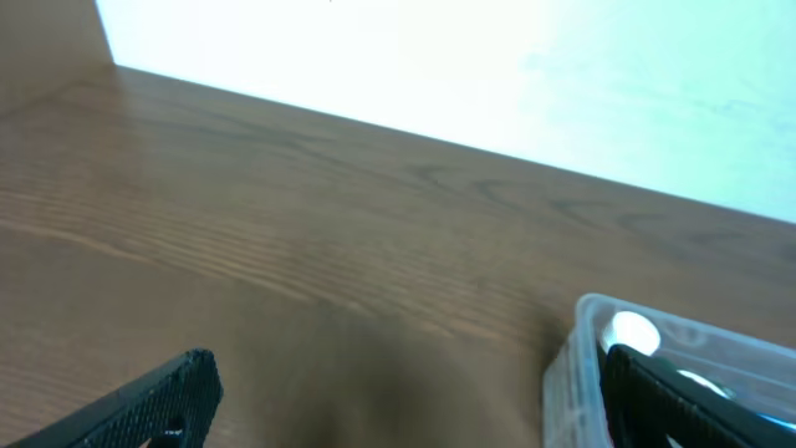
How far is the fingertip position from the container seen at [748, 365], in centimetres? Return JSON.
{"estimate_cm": 35.0}
